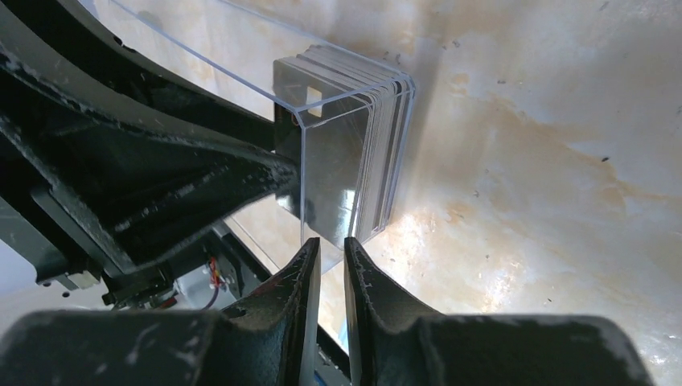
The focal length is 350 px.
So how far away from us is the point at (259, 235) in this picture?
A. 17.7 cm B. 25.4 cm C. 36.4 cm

C

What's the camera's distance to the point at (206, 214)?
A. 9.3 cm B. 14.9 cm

B

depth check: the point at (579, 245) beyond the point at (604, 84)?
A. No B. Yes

B

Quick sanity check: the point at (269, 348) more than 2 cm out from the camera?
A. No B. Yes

B

